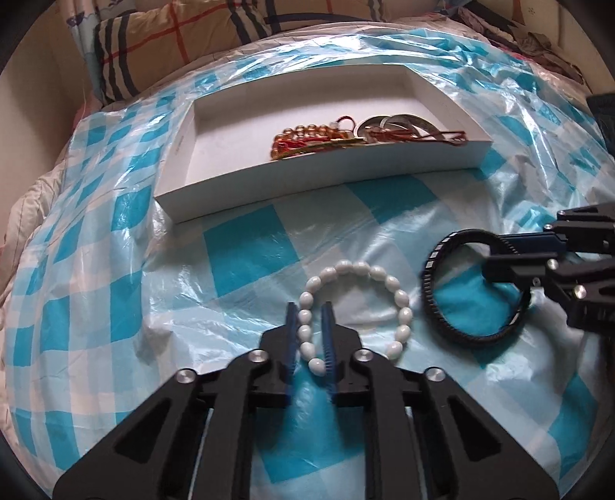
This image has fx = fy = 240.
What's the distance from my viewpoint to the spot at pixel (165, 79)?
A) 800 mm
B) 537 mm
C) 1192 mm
B) 537 mm
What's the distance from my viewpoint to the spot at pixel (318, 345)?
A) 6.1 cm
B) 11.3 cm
B) 11.3 cm
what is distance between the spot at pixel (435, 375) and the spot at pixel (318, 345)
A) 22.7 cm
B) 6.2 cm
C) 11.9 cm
B) 6.2 cm
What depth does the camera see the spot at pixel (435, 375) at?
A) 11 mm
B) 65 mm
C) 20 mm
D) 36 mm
B) 65 mm
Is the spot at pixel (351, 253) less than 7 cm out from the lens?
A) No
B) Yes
A) No
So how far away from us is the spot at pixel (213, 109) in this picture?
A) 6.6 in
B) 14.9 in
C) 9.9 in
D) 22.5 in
C) 9.9 in
